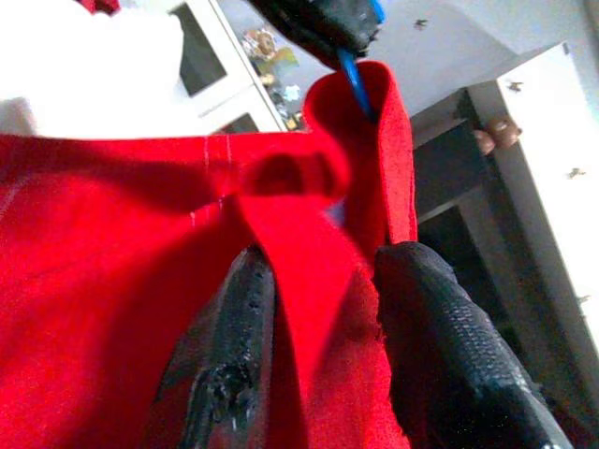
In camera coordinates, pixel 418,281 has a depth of 0.076 metres.
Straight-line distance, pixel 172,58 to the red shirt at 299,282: 0.425 metres.
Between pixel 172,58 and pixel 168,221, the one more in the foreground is pixel 168,221.
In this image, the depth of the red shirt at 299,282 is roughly 0.090 metres.
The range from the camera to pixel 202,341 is 0.063 metres.
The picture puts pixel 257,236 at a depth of 0.097 metres.
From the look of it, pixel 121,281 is 0.104 metres from the camera.
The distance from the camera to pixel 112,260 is 0.108 metres.
